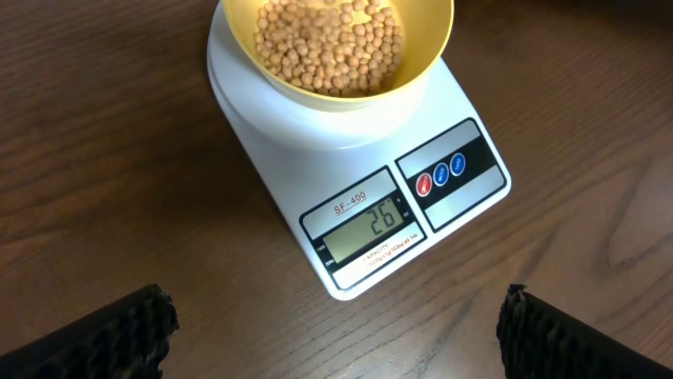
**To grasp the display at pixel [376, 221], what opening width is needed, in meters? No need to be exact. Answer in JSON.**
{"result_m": 0.02}

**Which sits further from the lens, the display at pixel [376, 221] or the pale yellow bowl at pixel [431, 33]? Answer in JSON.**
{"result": "display"}

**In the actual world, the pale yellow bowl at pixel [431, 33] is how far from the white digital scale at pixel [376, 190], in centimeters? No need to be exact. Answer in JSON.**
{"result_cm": 10}

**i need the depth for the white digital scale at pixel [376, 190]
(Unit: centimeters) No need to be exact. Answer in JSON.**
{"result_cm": 22}

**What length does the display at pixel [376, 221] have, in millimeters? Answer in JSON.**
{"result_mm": 51}

